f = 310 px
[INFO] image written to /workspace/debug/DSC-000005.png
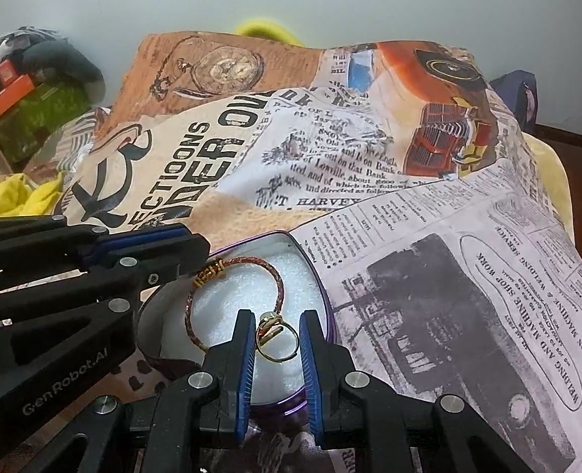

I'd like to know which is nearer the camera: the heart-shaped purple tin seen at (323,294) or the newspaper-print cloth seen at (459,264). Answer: heart-shaped purple tin
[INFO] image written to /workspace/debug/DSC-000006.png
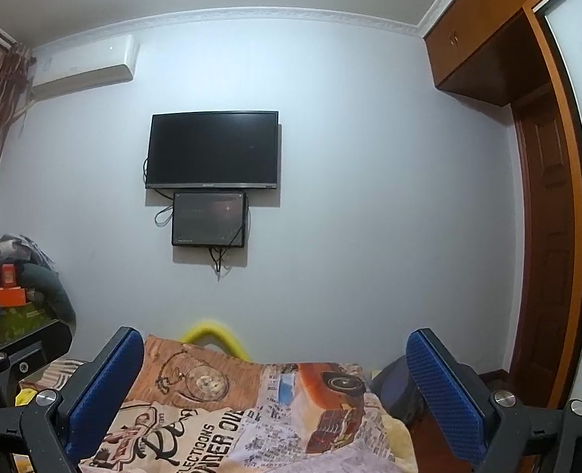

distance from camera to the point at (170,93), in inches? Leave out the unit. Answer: 65.4
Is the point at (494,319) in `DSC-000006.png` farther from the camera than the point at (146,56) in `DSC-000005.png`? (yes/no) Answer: yes
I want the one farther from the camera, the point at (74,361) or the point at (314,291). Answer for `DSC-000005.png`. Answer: point at (314,291)
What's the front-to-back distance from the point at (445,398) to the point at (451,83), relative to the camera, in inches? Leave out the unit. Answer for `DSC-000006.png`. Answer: 62.7
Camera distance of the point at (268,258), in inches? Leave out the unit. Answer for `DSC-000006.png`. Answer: 65.9
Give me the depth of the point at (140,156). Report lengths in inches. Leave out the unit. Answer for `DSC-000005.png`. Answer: 11.3
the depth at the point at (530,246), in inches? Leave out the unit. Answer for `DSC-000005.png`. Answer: 6.7
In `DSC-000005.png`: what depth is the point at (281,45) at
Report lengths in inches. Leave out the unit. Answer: 27.1
